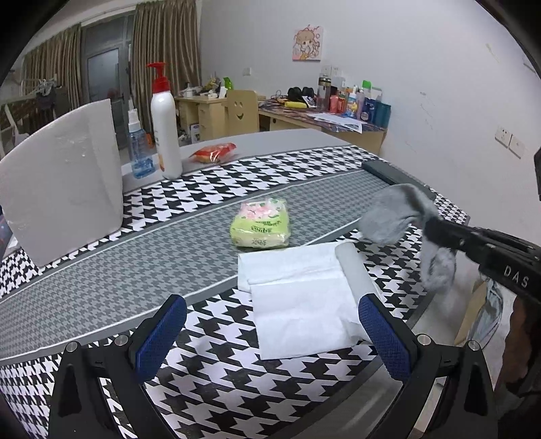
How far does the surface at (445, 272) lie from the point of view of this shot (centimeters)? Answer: 10.6
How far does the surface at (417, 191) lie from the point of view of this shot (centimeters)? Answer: 15.3
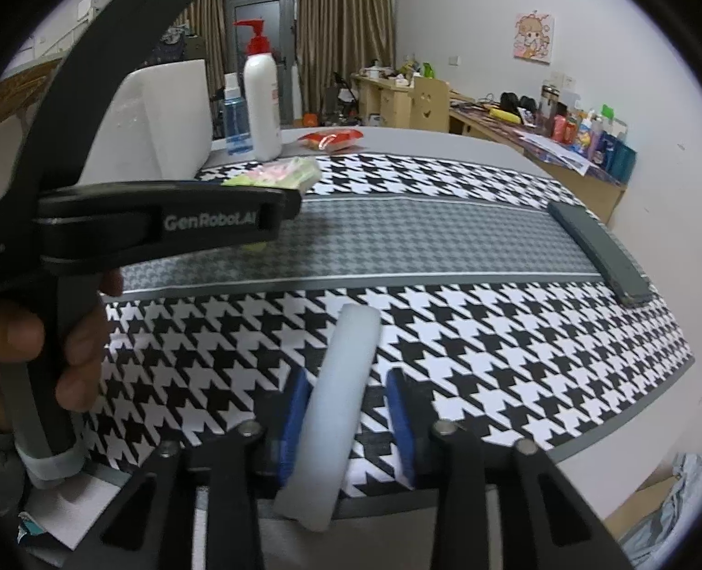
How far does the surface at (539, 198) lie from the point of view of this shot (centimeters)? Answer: 30.1
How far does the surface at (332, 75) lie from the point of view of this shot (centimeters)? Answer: 281.7
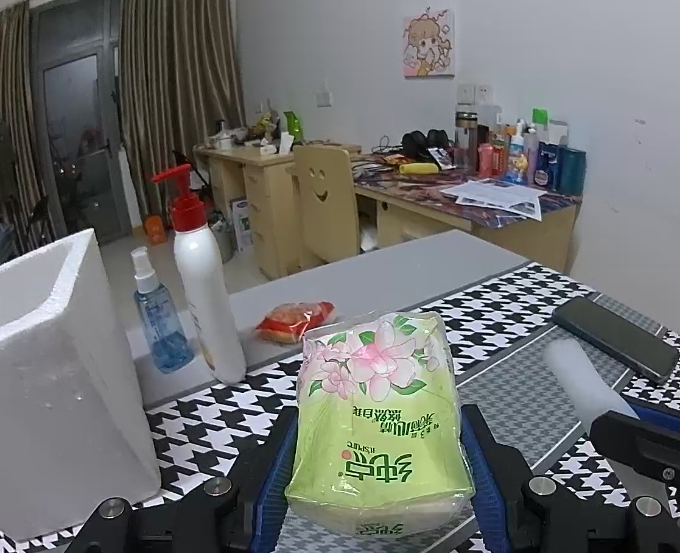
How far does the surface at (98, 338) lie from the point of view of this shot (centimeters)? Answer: 21.5
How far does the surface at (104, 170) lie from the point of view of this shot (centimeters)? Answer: 310.4
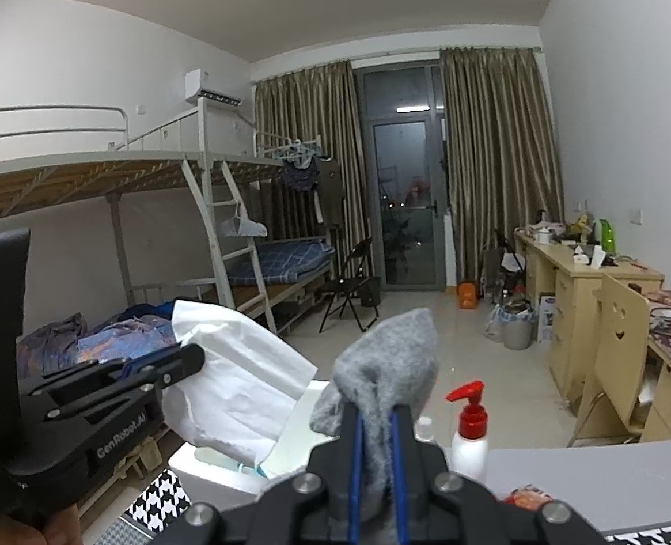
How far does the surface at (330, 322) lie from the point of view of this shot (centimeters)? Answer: 329.0
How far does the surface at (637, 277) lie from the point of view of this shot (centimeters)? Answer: 129.6
